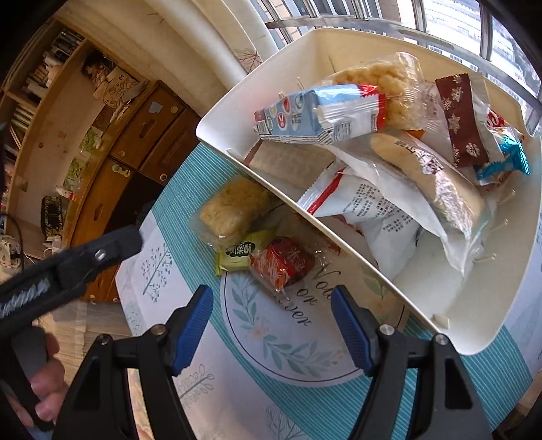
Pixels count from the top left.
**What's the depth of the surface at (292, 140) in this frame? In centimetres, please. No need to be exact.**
17 cm

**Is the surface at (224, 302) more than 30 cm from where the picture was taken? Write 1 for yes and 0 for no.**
0

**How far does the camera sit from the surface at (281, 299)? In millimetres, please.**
206 mm

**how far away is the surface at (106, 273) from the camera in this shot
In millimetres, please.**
847 mm

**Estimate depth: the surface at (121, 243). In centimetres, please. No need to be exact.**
10 cm

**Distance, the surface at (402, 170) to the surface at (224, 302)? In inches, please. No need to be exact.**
9 in

